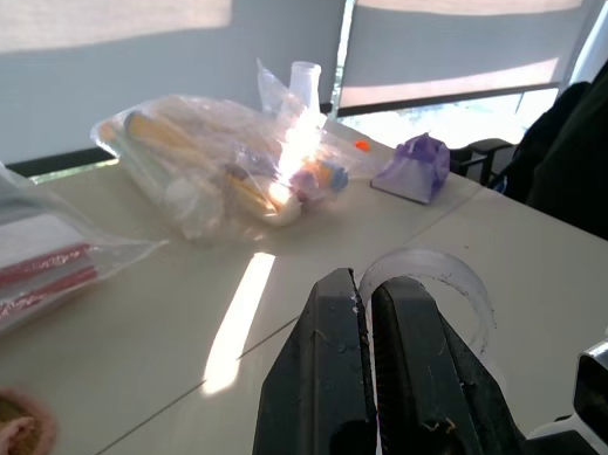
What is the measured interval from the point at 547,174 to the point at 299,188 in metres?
0.530

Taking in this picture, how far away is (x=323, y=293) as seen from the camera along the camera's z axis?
8.3cm

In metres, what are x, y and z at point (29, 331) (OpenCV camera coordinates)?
(-0.233, 0.089, 0.392)

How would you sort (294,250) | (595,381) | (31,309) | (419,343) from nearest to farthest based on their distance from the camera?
(419,343)
(595,381)
(31,309)
(294,250)

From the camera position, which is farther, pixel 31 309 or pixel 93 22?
pixel 93 22

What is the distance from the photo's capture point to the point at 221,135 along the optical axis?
0.593m

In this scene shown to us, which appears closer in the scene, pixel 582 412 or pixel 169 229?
pixel 582 412

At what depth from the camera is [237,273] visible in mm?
492

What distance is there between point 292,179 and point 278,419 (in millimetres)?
511

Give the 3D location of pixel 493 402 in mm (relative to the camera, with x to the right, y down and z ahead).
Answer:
(27, 25, 63)

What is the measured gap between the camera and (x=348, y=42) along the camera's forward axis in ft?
3.655

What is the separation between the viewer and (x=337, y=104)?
3.846 ft

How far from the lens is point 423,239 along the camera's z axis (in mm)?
596

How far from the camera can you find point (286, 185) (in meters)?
0.561

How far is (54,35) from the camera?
68.9 cm

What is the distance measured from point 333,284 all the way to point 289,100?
26.37 inches

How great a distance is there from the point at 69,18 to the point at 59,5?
0.020 meters

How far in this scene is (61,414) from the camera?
13.09 inches

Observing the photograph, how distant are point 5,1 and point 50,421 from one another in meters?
0.582

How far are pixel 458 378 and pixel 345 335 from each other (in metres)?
0.018

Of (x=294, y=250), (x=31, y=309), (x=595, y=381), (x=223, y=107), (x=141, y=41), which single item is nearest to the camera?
(x=595, y=381)

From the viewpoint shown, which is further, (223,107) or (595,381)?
(223,107)

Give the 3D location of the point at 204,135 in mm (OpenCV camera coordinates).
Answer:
(-127, -118, 595)
